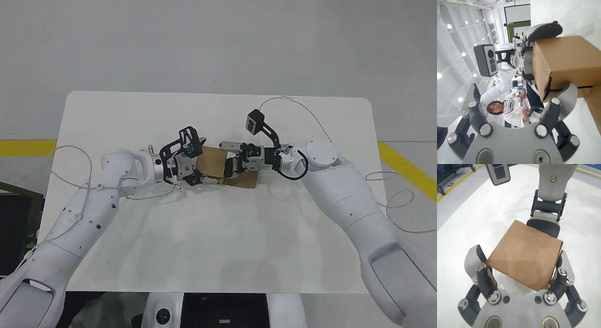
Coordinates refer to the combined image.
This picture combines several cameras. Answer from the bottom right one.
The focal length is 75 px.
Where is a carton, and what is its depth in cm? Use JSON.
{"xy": [524, 256], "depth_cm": 9.4}
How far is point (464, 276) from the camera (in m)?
0.153
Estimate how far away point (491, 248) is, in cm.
18.3
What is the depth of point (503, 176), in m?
0.120
